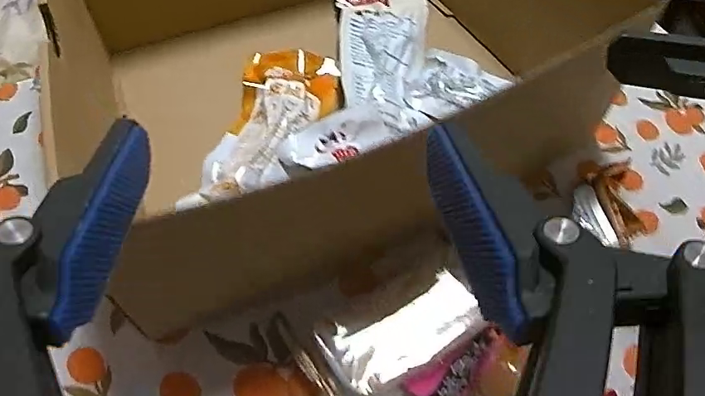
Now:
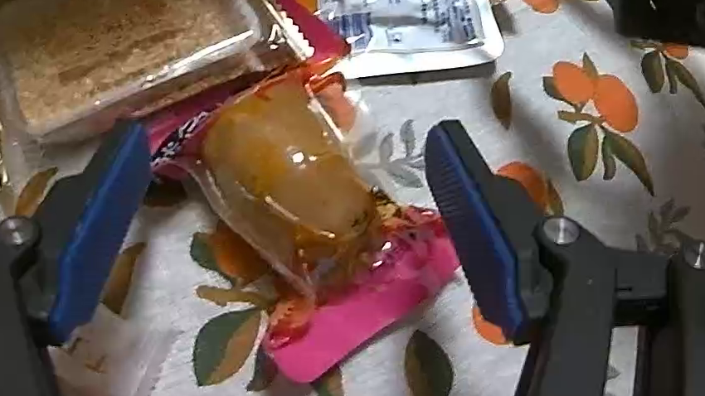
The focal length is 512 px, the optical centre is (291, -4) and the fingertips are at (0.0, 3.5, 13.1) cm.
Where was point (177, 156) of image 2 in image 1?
[463, 387]
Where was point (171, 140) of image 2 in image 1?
[448, 376]
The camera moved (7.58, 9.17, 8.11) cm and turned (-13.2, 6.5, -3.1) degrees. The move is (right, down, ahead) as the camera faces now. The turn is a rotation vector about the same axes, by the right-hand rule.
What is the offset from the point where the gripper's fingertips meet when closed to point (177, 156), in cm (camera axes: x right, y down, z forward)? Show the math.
In image 1: (463, 387)
Lens distortion: too large to triangulate
Depth ≈ 13.0 cm
Right of the camera ≈ -3.0 cm
Down from the camera ≈ 4.3 cm
Offset = (right, down, depth) - fingertips = (-3.0, 4.3, 13.0) - (0.0, 3.5, 13.1) = (-3.0, 0.8, -0.1) cm
Would closing now pinch that exact spot? maybe
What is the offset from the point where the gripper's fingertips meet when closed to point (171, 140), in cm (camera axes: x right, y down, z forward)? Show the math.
In image 1: (448, 376)
Lens distortion: too large to triangulate
Depth ≈ 13.7 cm
Right of the camera ≈ -3.4 cm
Down from the camera ≈ 4.0 cm
Offset = (right, down, depth) - fingertips = (-3.4, 4.0, 13.7) - (0.0, 3.5, 13.1) = (-3.4, 0.5, 0.6) cm
Would closing now pinch that exact spot? maybe
